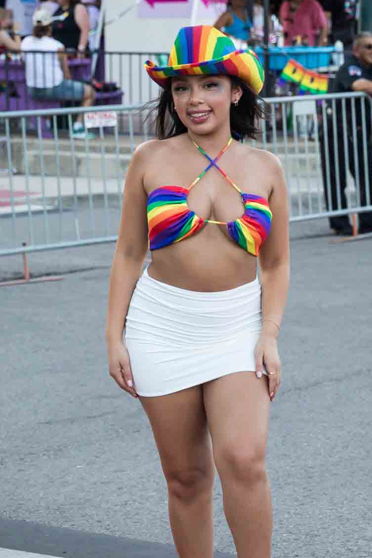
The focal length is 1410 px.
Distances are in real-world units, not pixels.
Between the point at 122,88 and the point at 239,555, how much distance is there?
675 inches

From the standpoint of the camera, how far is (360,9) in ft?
46.5

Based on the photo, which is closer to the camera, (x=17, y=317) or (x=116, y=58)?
(x=17, y=317)

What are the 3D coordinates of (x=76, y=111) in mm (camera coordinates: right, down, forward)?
(-876, -1338, 11315)

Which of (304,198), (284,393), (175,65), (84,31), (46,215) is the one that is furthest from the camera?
(84,31)

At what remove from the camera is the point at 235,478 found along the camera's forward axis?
3.94 meters

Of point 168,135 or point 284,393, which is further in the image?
point 284,393

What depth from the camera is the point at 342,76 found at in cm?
1334

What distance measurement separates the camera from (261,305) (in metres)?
4.15

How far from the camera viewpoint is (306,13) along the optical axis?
2038 cm

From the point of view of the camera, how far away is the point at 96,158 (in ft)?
49.0

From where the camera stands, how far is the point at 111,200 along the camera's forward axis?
15224 millimetres

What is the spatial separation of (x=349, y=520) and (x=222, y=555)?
0.59 metres

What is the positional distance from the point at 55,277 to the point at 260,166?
287 inches

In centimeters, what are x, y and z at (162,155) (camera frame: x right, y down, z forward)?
(-7, -36, 410)

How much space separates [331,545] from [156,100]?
175 cm

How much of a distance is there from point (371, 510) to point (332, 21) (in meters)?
17.3

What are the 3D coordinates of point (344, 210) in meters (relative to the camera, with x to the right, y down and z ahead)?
(1.49, -0.64, 13.20)

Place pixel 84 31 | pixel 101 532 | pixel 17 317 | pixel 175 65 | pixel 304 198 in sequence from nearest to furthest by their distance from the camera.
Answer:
1. pixel 175 65
2. pixel 101 532
3. pixel 17 317
4. pixel 304 198
5. pixel 84 31

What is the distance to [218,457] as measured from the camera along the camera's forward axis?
13.0 feet

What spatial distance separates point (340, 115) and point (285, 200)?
30.4ft

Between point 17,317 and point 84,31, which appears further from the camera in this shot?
point 84,31

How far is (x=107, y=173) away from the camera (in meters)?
16.1
